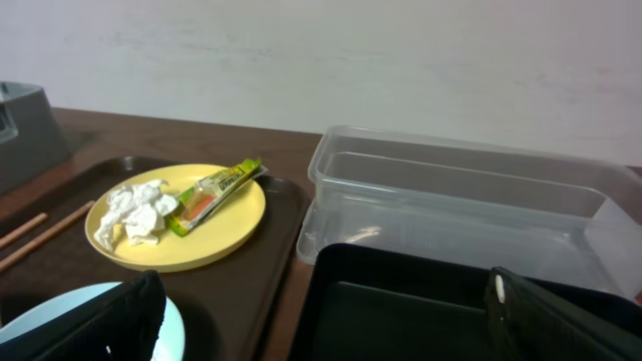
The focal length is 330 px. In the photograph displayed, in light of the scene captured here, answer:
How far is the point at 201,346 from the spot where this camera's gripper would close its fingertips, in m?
0.198

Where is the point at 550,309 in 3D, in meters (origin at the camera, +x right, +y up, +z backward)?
(0.050, -0.028, -0.069)

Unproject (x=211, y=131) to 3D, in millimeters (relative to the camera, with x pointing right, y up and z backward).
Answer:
(-195, 86, -594)

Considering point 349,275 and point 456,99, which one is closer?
point 349,275

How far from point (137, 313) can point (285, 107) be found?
1.770ft

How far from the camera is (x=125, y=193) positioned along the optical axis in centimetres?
34.2

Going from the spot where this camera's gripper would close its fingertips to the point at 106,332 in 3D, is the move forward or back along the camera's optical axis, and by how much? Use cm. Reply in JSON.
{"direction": "back", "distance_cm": 2.3}

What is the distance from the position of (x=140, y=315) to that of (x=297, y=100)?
1.748 feet

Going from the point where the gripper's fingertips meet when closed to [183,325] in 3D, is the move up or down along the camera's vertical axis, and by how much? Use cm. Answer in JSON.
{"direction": "down", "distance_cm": 7.2}

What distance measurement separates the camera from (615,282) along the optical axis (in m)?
0.323

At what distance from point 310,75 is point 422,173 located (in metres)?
0.279

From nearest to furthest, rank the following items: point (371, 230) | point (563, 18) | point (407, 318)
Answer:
point (407, 318), point (371, 230), point (563, 18)

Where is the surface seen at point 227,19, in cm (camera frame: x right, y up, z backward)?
(-15.0, 26.3, -53.5)

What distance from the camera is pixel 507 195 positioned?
392 mm

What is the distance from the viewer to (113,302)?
74mm

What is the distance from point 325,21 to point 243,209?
1.085 feet

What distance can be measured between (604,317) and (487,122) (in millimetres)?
370

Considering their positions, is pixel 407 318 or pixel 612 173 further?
pixel 612 173

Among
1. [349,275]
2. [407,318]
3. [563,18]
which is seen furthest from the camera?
[563,18]

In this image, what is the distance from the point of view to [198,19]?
0.541 metres

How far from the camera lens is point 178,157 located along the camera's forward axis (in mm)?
503

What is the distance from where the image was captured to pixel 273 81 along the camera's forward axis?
57.6 cm

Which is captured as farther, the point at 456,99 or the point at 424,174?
the point at 456,99

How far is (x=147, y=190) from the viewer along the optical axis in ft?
1.129

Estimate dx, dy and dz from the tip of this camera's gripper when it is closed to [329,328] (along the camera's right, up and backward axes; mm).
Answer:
(10, -88, -172)

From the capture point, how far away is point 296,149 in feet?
1.800

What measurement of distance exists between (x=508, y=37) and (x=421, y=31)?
13.0cm
